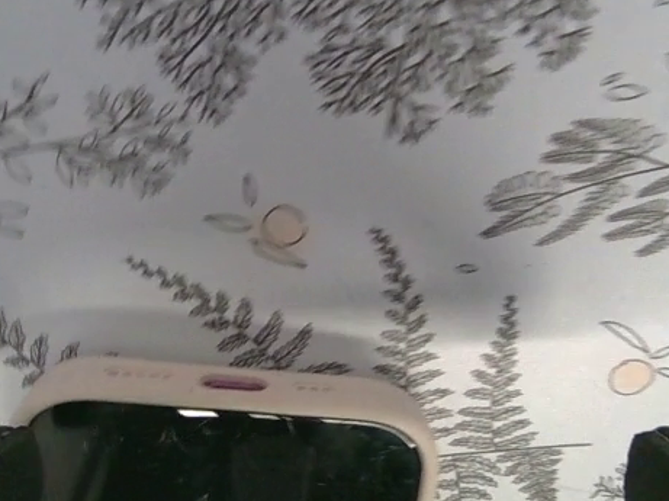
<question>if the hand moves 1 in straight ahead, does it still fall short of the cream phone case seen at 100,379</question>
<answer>Nope</answer>
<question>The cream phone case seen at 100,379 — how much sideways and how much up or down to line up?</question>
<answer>Left: 1.6 in, then up: 0.1 in</answer>
